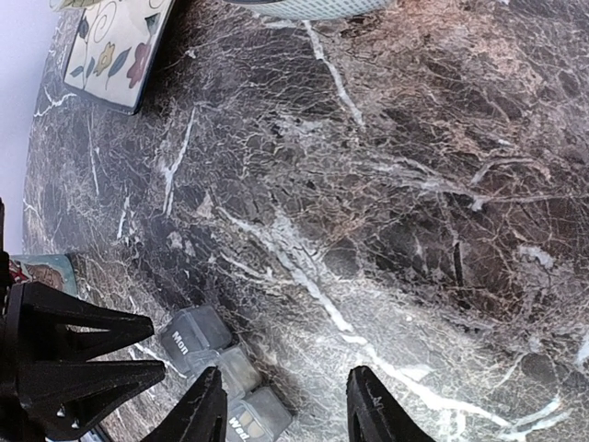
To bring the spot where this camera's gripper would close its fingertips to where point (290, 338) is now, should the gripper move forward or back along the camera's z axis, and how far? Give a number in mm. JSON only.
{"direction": "forward", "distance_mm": 55}

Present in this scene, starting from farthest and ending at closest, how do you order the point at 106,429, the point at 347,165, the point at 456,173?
the point at 106,429, the point at 347,165, the point at 456,173

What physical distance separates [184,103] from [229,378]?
0.162 meters

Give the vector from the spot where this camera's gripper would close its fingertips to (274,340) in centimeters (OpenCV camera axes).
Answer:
(-0.6, 0.9, 6.0)

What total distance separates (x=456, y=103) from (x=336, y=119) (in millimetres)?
51

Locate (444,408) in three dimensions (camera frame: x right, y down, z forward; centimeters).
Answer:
(6.9, 8.1, 10.9)

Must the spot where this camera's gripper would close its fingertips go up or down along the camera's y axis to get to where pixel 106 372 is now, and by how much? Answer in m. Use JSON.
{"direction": "down", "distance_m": 0.023}

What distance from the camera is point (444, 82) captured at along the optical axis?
4.13 inches

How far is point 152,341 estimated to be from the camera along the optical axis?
0.216 meters

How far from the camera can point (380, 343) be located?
12.5cm

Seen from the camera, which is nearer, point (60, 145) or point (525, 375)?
point (525, 375)

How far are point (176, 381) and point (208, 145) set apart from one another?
169 mm

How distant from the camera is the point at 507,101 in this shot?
9.3 centimetres

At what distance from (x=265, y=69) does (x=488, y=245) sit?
13.2 centimetres

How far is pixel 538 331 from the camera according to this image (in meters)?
0.089

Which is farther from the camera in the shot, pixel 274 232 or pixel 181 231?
pixel 181 231

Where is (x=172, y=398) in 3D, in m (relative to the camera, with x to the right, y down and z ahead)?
(-0.089, 0.139, 0.210)

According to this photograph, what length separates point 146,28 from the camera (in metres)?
0.193

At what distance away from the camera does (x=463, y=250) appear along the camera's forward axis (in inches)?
4.17

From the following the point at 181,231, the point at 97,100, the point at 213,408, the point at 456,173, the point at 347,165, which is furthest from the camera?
the point at 97,100

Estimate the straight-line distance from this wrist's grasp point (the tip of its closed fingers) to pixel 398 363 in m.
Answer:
0.056

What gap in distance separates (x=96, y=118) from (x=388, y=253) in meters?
0.286

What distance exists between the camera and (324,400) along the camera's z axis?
140 mm

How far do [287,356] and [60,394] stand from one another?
0.115 meters

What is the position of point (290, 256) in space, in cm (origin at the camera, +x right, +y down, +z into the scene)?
(0.2, 1.6, 14.7)

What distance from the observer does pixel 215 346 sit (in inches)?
6.02

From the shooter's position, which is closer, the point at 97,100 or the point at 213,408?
the point at 213,408
